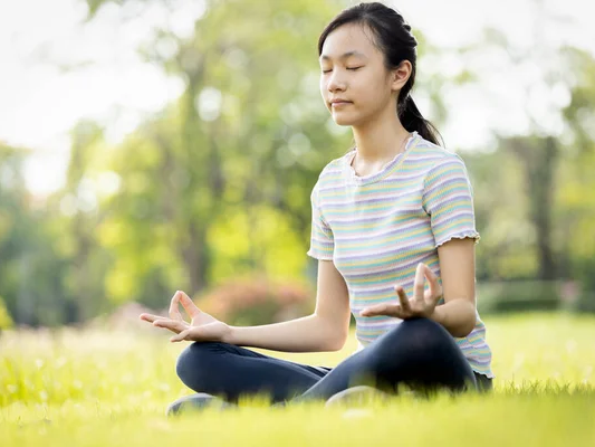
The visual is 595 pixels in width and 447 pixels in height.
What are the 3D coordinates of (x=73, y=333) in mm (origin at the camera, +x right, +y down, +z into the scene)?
(-3770, 1847, 14052)

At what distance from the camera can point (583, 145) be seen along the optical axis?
29429mm

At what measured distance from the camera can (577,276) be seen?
31.7 metres

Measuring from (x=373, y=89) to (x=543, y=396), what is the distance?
132cm

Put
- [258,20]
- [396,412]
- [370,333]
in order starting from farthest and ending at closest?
1. [258,20]
2. [370,333]
3. [396,412]

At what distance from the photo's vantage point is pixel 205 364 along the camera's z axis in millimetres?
3291

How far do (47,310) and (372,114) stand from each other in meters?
37.4

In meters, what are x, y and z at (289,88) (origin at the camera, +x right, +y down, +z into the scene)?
(-0.22, -3.87, 24.05)

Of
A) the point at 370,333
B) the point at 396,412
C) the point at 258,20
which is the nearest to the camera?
the point at 396,412

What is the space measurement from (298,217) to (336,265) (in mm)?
22173

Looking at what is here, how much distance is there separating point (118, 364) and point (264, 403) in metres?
4.23

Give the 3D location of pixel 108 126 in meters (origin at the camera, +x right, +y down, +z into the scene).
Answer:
(-5.47, -2.80, 24.23)

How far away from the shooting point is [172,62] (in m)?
23.6

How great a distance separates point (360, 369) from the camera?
2897 mm

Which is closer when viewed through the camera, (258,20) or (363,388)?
(363,388)

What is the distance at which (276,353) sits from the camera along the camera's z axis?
394 inches

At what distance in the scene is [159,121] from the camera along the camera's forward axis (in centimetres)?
2472

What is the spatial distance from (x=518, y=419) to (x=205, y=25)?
21792 millimetres

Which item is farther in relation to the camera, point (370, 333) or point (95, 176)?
point (95, 176)

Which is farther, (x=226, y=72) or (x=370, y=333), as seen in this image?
(x=226, y=72)

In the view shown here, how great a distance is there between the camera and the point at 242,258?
40498 mm

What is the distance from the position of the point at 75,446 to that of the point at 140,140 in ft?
76.6

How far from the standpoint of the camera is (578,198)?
32.6 metres
